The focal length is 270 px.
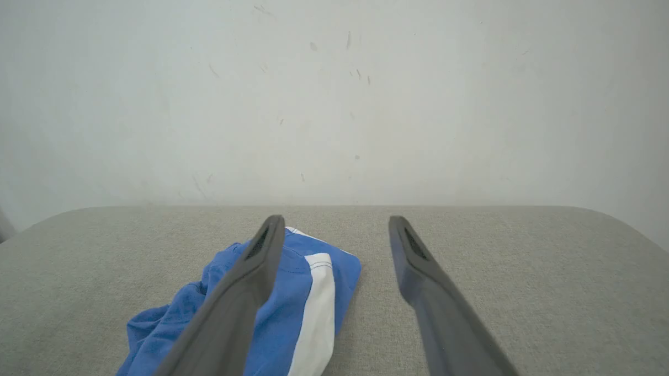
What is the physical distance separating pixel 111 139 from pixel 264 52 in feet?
1.42

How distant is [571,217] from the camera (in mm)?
415

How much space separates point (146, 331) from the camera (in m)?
0.22

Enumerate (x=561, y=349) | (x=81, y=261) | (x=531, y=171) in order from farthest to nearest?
(x=531, y=171) > (x=81, y=261) > (x=561, y=349)

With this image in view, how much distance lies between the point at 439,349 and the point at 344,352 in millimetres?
199

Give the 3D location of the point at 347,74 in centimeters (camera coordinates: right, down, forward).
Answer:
(2.3, -20.8, 50.0)

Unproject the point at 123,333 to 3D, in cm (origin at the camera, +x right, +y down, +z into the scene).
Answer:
(-20.4, 14.1, 25.8)

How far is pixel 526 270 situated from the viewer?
0.31 m

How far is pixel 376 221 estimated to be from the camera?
422mm

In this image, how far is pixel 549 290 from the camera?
0.909 ft

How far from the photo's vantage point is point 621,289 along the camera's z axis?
275 mm

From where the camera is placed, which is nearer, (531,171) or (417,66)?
(417,66)

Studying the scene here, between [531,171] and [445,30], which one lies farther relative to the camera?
[531,171]

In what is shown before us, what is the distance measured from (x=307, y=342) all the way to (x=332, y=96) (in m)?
0.43

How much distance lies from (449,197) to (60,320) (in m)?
0.64

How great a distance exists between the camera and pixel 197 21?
48.4 cm

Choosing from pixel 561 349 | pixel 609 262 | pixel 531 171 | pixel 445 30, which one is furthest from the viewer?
pixel 531 171

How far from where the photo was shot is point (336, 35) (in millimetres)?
469

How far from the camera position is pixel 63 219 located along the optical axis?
525 mm

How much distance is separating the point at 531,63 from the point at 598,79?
12.5 cm

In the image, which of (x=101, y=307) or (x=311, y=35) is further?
(x=311, y=35)

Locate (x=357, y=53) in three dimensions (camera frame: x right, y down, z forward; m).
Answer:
(0.040, -0.238, 0.480)

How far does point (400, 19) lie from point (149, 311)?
522 mm
